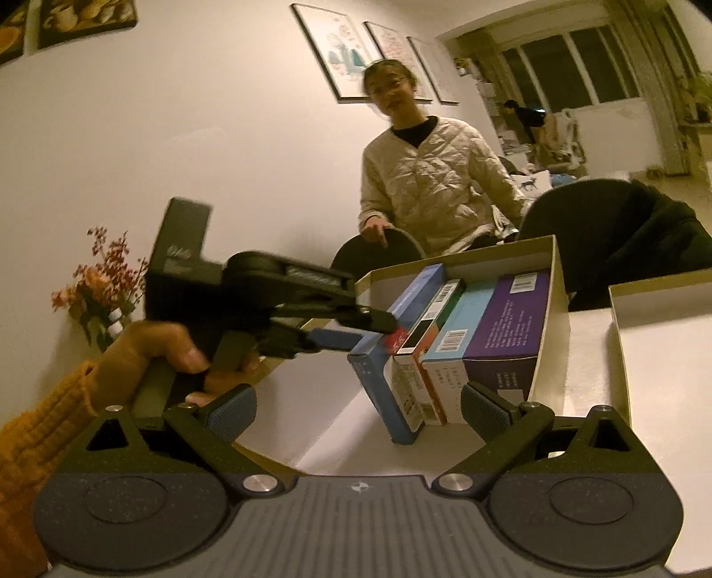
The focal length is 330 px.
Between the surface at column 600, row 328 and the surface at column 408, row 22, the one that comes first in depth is the surface at column 600, row 328.
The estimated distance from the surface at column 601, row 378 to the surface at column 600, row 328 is 8.5cm.
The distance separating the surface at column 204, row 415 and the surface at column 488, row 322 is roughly 24.4cm.
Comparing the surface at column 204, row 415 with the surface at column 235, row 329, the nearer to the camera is the surface at column 204, row 415.
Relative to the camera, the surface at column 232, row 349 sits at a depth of 21.7cm.
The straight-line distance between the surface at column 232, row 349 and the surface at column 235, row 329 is 1.4cm.
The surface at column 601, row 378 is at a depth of 24.6cm.
